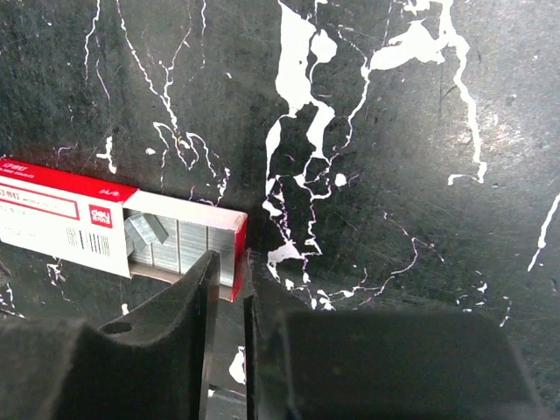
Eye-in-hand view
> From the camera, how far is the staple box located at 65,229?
15.2 centimeters
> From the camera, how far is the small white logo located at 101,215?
14.5 centimeters
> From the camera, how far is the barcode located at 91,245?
15.4 centimeters
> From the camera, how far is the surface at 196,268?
12.0 centimeters
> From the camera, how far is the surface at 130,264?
16.4 centimeters
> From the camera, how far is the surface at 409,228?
13.8 centimeters
